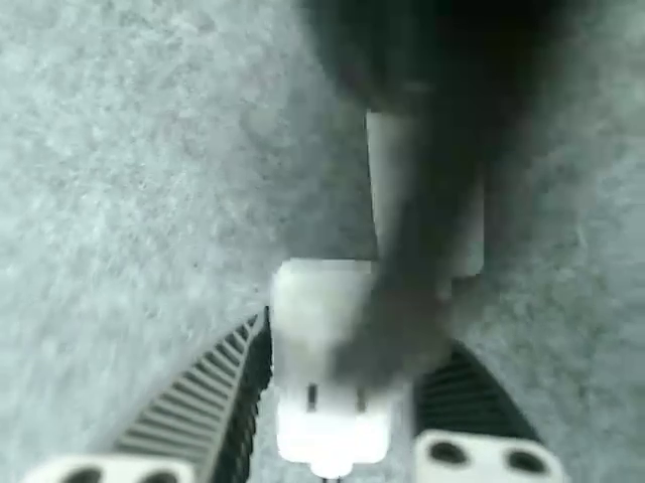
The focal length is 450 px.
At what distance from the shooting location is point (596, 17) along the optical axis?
0.415 feet

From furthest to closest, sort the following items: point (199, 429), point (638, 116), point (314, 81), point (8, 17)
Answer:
point (8, 17), point (314, 81), point (638, 116), point (199, 429)

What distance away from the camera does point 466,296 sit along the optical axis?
0.468ft

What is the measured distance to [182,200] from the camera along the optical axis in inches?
6.53

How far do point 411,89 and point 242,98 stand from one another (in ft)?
0.187

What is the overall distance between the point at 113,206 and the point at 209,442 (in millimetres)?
124

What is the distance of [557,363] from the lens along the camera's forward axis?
13.7 centimetres

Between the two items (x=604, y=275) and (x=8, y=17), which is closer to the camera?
(x=604, y=275)

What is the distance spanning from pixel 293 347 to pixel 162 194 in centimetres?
8.5

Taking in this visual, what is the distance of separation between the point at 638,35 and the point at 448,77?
0.051 m

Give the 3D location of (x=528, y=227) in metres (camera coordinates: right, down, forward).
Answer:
(0.062, -0.005, 0.136)

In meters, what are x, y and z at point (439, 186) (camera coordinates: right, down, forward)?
(0.037, -0.018, 0.142)

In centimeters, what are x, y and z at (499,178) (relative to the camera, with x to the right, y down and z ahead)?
(5.4, -2.0, 13.7)

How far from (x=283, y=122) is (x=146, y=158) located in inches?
2.16

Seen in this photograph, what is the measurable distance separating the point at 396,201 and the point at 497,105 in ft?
0.134

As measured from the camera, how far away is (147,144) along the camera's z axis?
0.550ft

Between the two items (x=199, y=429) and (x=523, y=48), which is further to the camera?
(x=523, y=48)

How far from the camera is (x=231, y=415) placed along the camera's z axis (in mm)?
82

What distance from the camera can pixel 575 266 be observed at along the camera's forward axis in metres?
0.134

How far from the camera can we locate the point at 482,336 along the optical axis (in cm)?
14.3

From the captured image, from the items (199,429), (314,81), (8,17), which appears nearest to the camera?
(199,429)

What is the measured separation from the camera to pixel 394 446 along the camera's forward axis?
0.154m

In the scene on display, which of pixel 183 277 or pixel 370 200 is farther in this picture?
pixel 183 277
